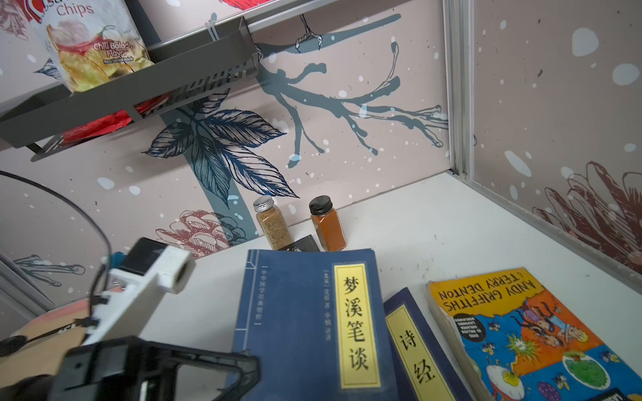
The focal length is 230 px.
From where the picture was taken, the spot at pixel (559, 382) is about 20.8 centimeters away.
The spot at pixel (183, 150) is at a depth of 56.7 centimeters.
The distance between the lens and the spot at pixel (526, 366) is 22.2 centimeters.
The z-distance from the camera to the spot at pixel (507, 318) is 25.8 centimeters.
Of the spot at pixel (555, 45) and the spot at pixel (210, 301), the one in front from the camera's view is the spot at pixel (555, 45).
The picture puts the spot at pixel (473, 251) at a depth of 39.2 centimeters.
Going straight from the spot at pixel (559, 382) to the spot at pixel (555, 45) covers 40.5 centimeters.
